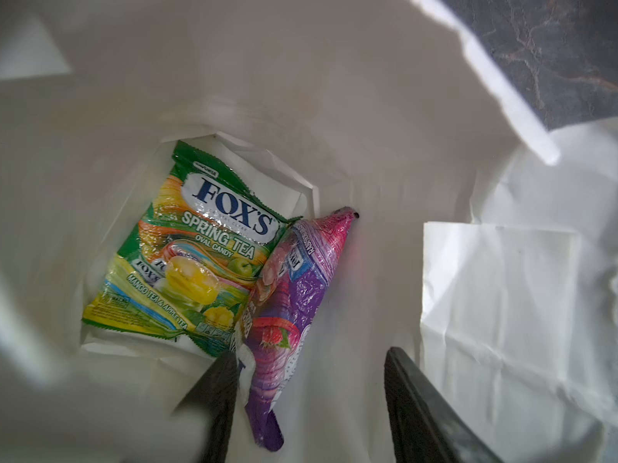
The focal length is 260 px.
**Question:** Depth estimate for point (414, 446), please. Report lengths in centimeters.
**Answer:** About 7.6 centimeters.

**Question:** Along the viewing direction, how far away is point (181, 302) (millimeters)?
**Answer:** About 220 millimeters.

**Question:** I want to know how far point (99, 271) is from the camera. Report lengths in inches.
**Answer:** About 7.7 inches.

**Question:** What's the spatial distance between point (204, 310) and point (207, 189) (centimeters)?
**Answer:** About 9.7 centimeters.

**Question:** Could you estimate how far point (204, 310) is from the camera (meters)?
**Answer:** About 0.225 meters.

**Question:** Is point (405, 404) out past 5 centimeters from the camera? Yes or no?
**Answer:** Yes.

